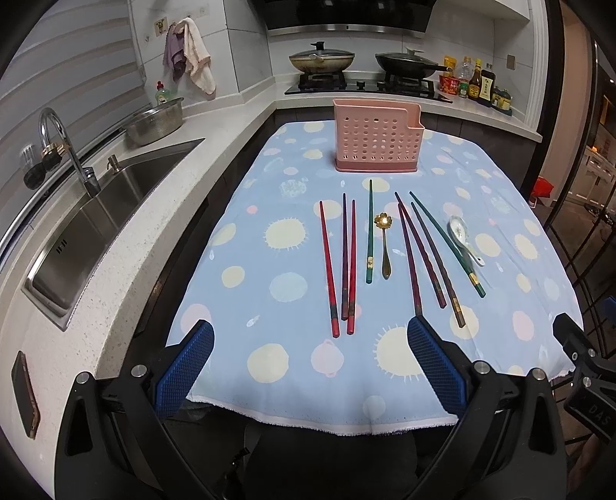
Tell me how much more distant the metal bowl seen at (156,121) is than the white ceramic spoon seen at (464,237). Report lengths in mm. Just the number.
292
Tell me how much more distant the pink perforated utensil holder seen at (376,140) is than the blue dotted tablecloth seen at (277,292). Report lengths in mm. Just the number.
124
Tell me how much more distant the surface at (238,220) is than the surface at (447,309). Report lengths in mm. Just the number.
134
